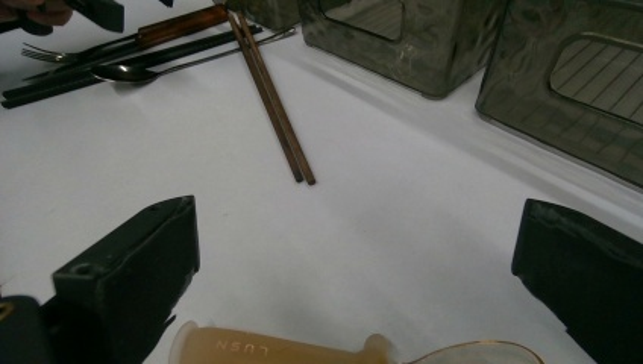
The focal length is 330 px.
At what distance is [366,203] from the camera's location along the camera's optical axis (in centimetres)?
17.2

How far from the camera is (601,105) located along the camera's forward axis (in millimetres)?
152

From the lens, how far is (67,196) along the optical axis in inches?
8.16

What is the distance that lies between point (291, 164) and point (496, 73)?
0.128 meters

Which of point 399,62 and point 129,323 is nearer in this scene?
point 129,323

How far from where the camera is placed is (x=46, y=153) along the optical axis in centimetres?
24.1

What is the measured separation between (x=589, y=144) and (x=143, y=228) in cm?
20.1

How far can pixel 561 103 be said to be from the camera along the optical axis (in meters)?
0.166

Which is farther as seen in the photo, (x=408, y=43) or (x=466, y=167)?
(x=408, y=43)

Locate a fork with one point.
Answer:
(47, 52)

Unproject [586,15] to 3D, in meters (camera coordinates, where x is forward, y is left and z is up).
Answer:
(0.139, -0.113, 0.071)

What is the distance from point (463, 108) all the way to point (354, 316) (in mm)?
151

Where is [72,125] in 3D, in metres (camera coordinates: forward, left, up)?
(0.262, 0.200, 0.046)

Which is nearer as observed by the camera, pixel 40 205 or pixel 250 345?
pixel 250 345

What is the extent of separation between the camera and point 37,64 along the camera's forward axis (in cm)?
34.8

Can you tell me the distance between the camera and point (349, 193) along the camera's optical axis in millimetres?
179

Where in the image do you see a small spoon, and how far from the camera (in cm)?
[304, 349], 12.4 cm

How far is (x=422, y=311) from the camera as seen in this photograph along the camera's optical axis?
13.3cm

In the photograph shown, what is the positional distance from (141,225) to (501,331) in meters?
0.129
